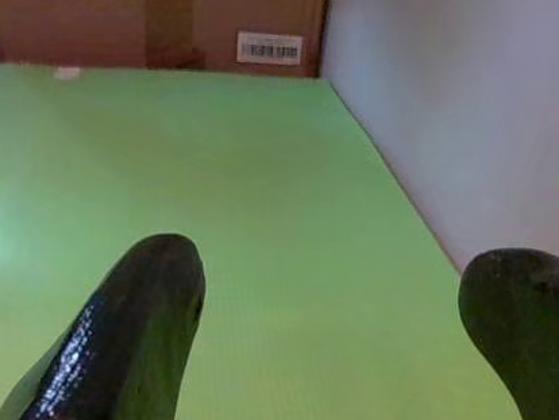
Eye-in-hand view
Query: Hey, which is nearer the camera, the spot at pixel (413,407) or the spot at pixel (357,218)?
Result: spot at pixel (413,407)
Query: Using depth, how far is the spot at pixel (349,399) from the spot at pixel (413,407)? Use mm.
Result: 26
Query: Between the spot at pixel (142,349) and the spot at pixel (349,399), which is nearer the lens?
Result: spot at pixel (142,349)
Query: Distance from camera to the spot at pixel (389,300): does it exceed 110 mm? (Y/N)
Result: Y
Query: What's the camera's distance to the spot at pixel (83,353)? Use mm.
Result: 63
